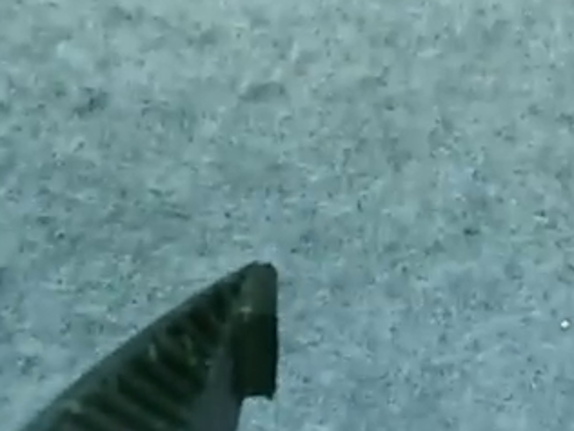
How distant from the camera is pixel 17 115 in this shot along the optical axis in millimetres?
206

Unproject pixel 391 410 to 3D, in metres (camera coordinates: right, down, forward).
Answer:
(0.026, 0.048, 0.207)

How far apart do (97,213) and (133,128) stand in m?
0.023

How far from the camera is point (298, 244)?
208 mm

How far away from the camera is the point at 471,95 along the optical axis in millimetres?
213

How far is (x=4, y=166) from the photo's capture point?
0.674 ft

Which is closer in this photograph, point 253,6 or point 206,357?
point 206,357

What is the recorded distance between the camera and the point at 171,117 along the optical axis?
0.683 ft

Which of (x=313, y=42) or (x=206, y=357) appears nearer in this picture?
(x=206, y=357)

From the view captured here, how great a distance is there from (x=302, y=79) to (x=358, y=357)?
72 mm

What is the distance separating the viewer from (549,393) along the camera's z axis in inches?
8.21

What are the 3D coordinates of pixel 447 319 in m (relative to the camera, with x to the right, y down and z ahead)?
(0.041, 0.026, 0.209)

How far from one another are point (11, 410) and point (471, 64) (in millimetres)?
142

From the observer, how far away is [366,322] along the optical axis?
0.208 meters

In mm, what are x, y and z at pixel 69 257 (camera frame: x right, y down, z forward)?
(-53, 10, 205)

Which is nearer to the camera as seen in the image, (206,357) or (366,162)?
(206,357)

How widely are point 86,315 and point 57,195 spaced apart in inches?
1.18

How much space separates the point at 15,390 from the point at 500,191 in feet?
0.421

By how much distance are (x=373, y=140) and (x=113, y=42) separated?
0.071 meters

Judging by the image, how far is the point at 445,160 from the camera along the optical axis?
0.211 m

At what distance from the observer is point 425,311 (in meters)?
0.209
